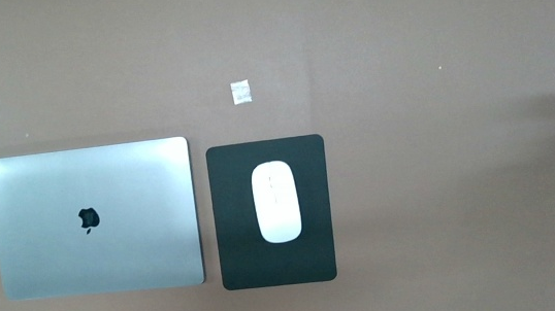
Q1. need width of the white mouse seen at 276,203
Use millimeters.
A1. ~59mm

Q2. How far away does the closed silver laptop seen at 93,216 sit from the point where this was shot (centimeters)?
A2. ~57.3cm

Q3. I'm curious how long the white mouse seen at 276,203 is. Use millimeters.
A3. ~115mm

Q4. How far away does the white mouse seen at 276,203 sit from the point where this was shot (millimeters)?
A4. ~562mm

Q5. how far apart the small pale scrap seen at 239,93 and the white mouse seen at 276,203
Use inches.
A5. ~6.4in

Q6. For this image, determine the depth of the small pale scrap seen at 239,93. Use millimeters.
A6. ~551mm

